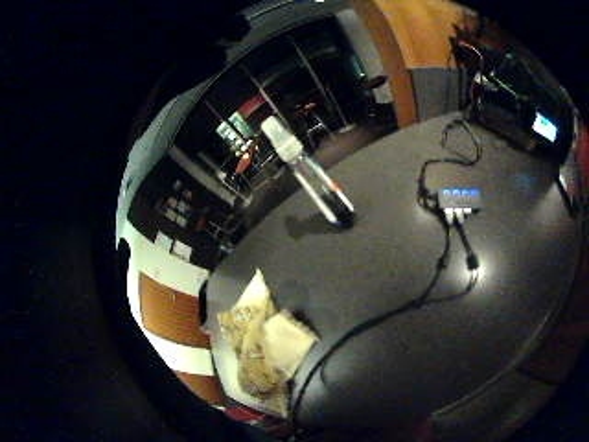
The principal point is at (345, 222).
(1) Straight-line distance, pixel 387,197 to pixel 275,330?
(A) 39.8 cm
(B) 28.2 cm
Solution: A
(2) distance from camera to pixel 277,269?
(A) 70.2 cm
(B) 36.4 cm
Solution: B
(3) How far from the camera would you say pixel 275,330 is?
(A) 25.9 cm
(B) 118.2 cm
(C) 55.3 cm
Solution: A
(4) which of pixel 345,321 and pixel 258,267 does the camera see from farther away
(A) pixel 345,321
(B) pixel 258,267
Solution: B
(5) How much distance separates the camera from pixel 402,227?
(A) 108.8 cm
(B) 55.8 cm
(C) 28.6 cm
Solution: C
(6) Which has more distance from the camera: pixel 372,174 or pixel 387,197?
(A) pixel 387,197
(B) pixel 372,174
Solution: B
